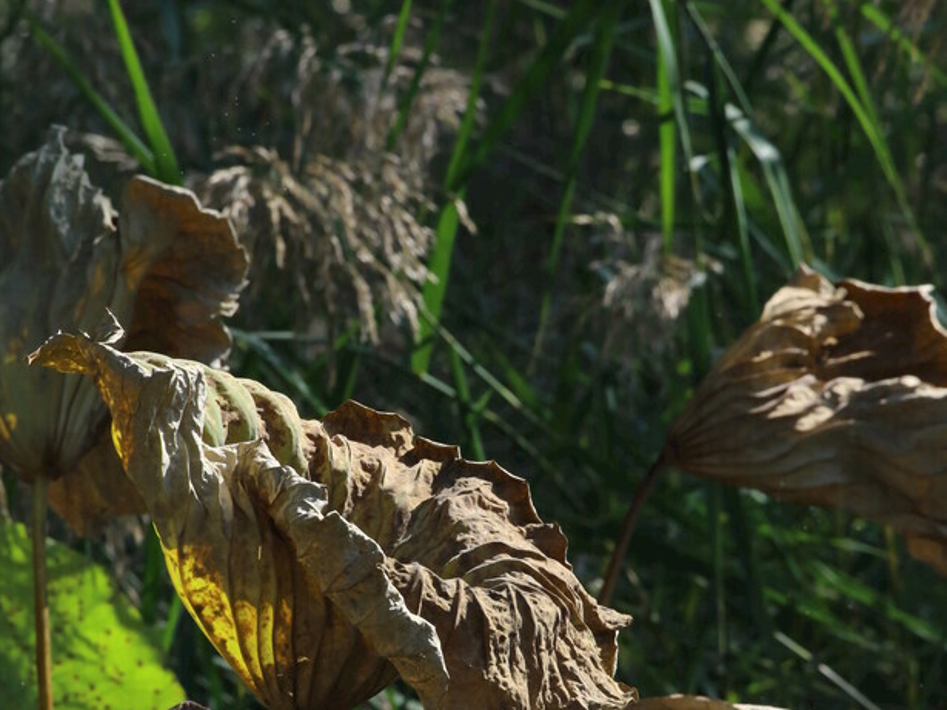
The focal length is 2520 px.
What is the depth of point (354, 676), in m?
1.07
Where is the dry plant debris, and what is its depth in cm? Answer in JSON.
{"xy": [353, 553], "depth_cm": 99.0}
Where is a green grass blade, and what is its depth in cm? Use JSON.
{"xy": [792, 26], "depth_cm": 167.3}
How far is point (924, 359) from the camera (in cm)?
127.0
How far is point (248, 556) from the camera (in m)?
1.04
